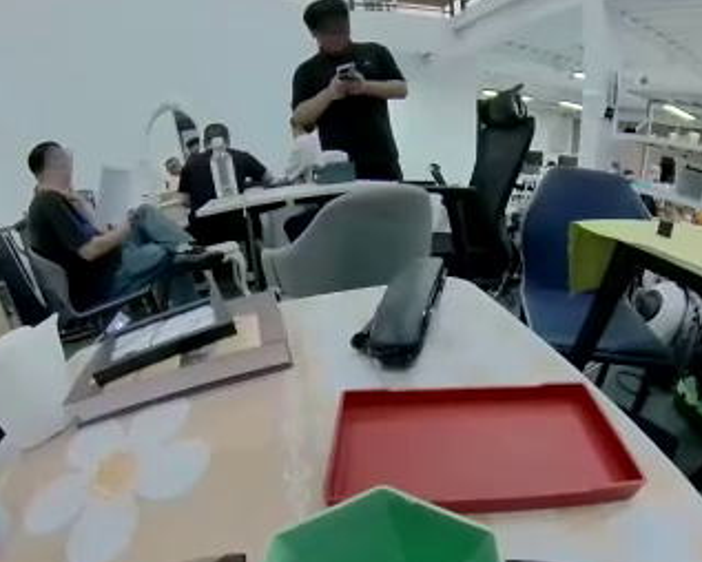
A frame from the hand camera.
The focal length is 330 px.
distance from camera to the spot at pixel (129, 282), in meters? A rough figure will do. 1.54 meters
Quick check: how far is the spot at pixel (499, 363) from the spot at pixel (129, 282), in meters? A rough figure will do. 1.76 meters
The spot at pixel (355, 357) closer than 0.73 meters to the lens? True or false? True
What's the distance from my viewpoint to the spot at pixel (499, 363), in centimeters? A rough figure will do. 28 centimeters
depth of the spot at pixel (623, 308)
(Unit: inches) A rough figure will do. 34 inches
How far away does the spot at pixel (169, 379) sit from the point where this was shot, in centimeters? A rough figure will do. 28 centimeters
